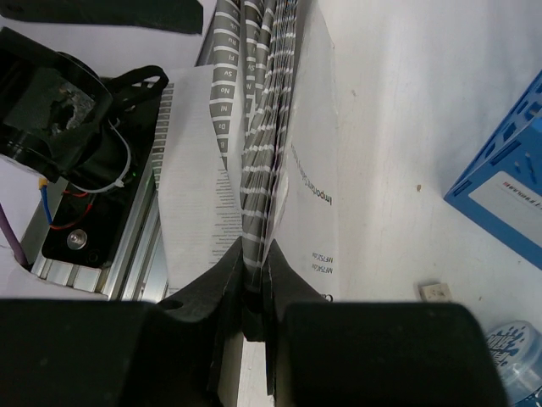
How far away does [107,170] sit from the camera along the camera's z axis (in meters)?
0.303

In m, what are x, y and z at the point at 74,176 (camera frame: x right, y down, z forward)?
(-0.174, -0.028, 0.292)

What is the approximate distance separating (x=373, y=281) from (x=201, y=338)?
251 millimetres

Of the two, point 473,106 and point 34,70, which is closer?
point 34,70

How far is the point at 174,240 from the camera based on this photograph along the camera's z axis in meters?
0.315

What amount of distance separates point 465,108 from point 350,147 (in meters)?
0.123

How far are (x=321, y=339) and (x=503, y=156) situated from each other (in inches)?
9.32

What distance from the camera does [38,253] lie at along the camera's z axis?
12.76 inches

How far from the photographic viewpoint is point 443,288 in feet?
0.876

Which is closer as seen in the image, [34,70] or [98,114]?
[34,70]

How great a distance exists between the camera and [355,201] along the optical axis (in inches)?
12.12

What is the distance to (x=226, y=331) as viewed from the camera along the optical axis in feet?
0.286

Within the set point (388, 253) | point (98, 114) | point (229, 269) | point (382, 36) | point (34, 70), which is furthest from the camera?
point (382, 36)

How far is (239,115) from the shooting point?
12.9cm

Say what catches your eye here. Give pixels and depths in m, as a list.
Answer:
- tabbed booklet [262,127]: 0.111 m

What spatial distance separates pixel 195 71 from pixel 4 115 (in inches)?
8.35

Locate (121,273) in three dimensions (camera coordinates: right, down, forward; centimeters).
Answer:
(-14.1, 6.1, 31.1)

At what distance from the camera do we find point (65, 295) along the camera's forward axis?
306 millimetres
